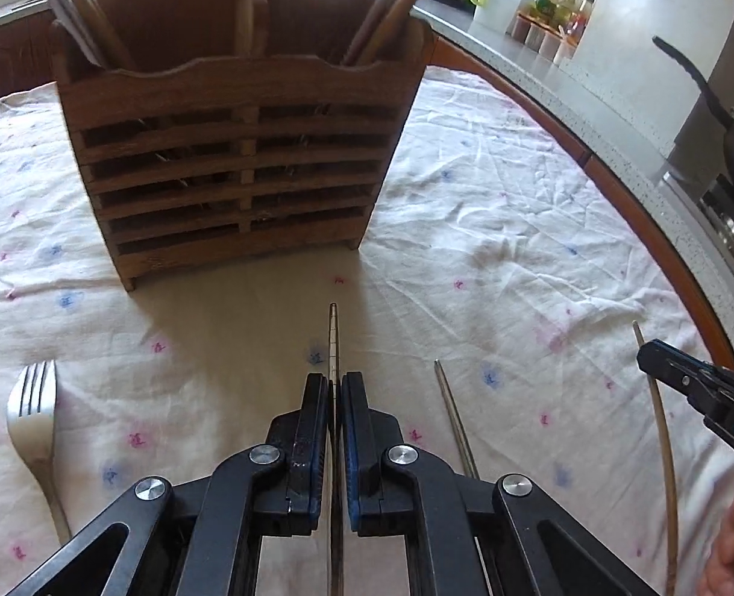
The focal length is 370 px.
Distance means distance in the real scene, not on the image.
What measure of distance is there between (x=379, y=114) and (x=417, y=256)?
0.340 ft

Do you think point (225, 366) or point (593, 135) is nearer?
point (225, 366)

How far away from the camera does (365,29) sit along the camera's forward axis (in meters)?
0.133

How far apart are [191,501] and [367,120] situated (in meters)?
0.154

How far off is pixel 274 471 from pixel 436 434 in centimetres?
11.4

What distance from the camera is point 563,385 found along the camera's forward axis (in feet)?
0.674

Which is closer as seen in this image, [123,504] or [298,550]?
[123,504]

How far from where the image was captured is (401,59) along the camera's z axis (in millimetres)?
136

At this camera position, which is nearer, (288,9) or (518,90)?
(288,9)

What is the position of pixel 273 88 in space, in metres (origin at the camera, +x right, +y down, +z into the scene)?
(-0.033, -0.078, 0.119)

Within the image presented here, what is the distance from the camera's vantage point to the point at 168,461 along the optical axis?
12.7 cm

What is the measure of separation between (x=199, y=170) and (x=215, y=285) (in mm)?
68

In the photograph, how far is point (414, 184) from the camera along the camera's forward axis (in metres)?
0.283

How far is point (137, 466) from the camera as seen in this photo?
120mm

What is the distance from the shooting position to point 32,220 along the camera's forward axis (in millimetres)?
167

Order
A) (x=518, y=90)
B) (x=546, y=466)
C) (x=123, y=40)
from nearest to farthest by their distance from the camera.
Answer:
(x=123, y=40)
(x=546, y=466)
(x=518, y=90)

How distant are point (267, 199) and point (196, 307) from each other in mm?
64

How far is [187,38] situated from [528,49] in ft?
3.263

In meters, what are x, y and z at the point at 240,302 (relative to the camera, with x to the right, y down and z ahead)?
(-0.064, 0.003, 0.181)

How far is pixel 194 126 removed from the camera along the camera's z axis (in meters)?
0.117

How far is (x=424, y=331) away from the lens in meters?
0.202

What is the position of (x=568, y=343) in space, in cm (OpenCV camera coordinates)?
(13.9, 3.1, 22.7)

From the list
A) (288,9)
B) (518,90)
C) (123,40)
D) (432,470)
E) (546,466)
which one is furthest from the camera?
(518,90)
